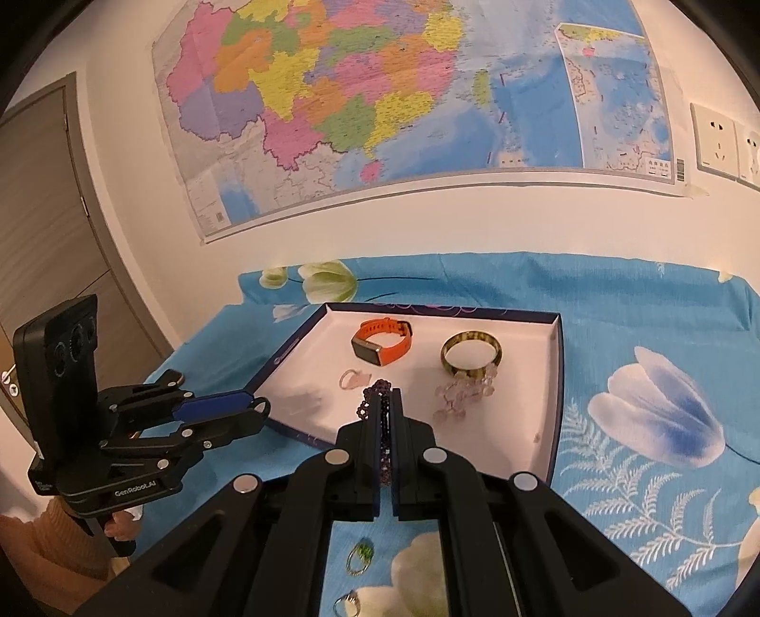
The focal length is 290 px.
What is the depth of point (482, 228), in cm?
35.0
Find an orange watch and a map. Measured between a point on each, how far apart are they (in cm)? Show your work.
Orange watch: pixel (370, 352), depth ≈ 30.3 cm
Map: pixel (289, 103), depth ≈ 32.7 cm
Gap across the image ≈ 38.7 cm
Depth gap = 32.7 − 30.3 = 2.4 cm
Straight-line distance = √(gap across the image² + depth gap²) = √(38.7² + 2.4²) = 38.8 cm
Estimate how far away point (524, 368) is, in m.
0.25
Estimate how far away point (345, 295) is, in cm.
48.6
